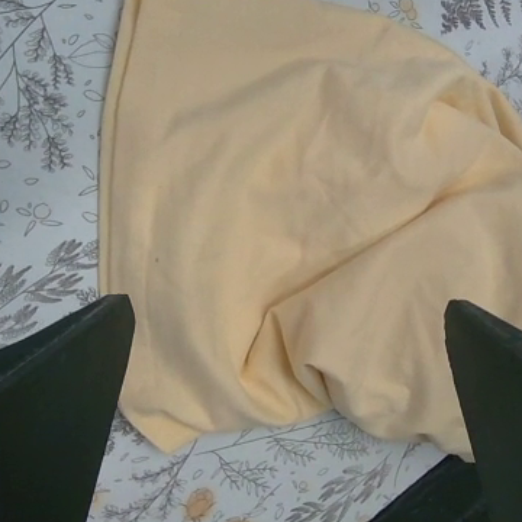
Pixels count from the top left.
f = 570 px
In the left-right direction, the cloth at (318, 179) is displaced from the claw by 1.6 centimeters right.
